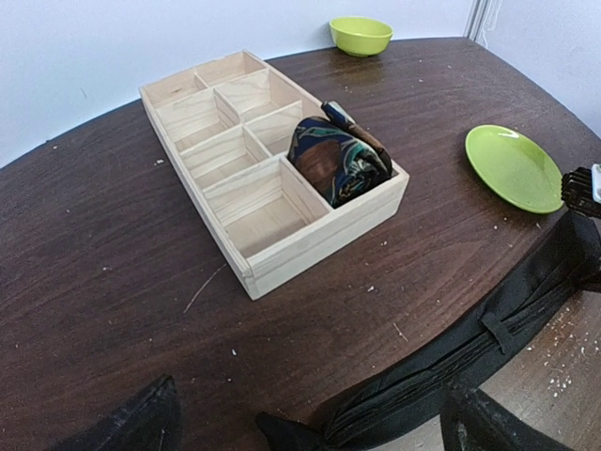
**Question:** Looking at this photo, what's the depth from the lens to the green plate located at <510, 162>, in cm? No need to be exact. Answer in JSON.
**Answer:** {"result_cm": 35}

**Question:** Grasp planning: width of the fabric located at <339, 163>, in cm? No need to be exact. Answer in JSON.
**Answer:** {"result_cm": 5}

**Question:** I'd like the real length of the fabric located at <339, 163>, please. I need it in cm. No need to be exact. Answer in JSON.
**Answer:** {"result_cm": 8}

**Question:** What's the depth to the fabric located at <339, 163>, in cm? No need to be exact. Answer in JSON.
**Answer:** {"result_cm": 23}

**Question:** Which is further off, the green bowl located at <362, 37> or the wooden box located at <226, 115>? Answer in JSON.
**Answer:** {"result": "green bowl"}

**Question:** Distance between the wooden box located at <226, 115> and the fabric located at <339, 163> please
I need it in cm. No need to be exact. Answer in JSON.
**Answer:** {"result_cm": 18}

